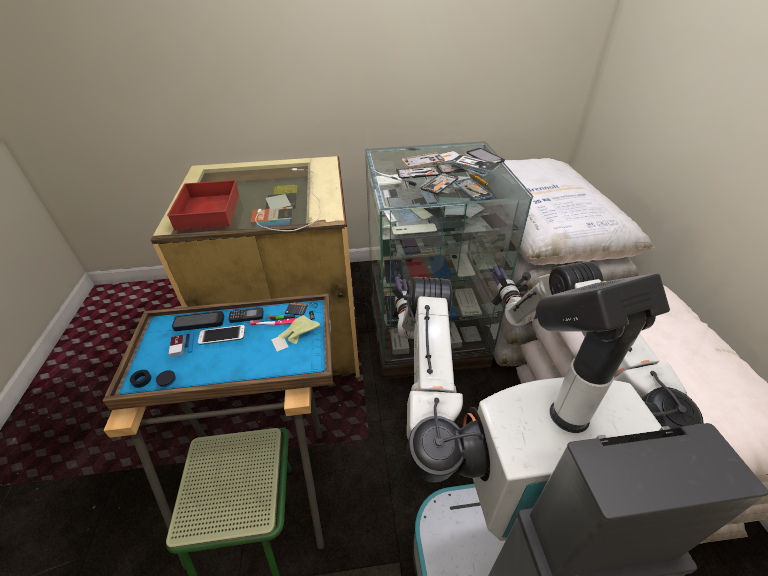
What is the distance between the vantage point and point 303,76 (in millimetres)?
1973

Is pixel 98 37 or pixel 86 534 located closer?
pixel 86 534

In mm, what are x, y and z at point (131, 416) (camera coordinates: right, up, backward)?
(-671, -342, -1070)

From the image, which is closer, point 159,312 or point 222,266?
point 159,312

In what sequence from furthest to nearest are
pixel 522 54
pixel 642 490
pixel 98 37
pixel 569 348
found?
pixel 522 54
pixel 98 37
pixel 569 348
pixel 642 490

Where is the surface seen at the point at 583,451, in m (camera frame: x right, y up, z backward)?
(0.265, -0.217, -0.534)

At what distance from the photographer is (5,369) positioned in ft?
6.157

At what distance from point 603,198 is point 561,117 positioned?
79.3 centimetres

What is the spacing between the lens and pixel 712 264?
1.583m

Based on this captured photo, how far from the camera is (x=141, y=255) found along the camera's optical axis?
2495 millimetres

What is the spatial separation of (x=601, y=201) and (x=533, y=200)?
286 mm

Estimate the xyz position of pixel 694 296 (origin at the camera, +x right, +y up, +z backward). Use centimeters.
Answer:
(129.6, -3.5, -168.0)

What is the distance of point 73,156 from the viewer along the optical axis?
2073 millimetres

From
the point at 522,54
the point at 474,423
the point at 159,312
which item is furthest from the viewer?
the point at 522,54

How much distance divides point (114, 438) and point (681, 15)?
2.956 metres

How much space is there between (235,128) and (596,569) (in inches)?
87.58

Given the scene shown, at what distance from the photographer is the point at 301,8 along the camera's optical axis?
179.8 centimetres

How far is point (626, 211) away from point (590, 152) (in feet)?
1.486

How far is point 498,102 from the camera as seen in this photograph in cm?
217.6

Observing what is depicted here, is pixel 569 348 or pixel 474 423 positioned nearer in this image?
pixel 474 423

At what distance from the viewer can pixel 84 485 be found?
1.612 meters

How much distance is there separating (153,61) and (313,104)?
2.421ft

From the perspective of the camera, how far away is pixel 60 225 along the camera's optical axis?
2302mm
